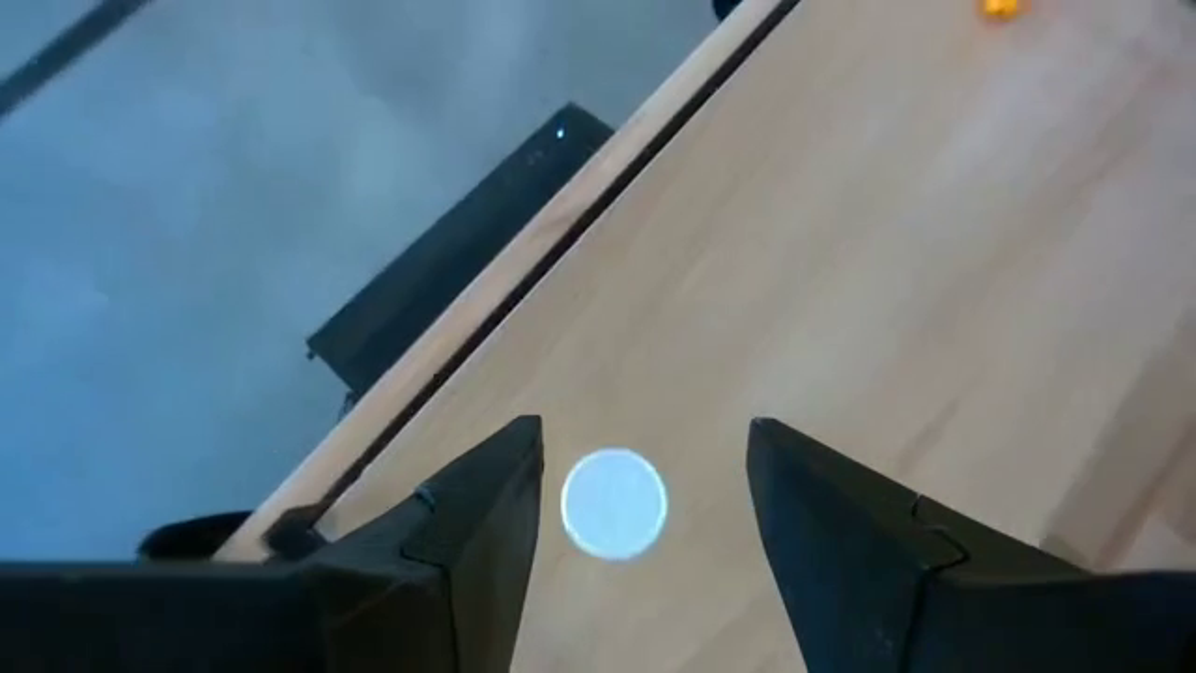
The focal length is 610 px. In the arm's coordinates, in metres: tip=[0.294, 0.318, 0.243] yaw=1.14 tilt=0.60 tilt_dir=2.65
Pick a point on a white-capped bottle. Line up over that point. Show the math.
White-capped bottle: pixel (613, 503)
Going straight down, the gripper lands at: (636, 462)
Error right in the picture ≈ -0.005 m
Error up in the picture ≈ -0.010 m
Picture right, in the arm's axes = (cos(yaw), sin(yaw)) = (cos(1.14), sin(1.14)) = (0.418, 0.909)
Picture up, in the arm's axes = (-sin(yaw), cos(yaw)) = (-0.909, 0.418)
Move = error right * picture right + error up * picture up = -0.005 * (0.418, 0.909) + (-0.010) * (-0.909, 0.418) = (0.007, -0.009) m
New position = tip + move = (0.294, 0.318) + (0.007, -0.009) = (0.301, 0.309) m
Distance to move = sqrt(0.007^2 + (-0.009)^2) = 0.011 m
Lined up already (within 0.02 m)? 0.011 < 0.02, so yes
